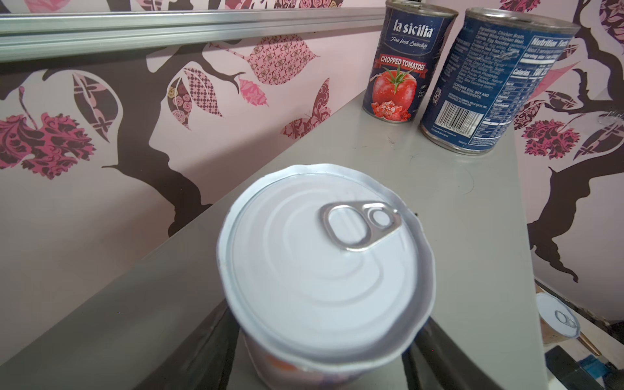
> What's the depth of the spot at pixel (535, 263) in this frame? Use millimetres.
589 mm
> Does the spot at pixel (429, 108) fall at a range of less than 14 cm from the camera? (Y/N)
N
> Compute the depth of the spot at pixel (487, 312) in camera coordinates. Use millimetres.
126 mm
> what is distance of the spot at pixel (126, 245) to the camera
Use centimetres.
39.4 cm
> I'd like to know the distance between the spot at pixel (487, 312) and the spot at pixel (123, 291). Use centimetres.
20.0 cm
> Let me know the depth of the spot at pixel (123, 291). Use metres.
0.115 m
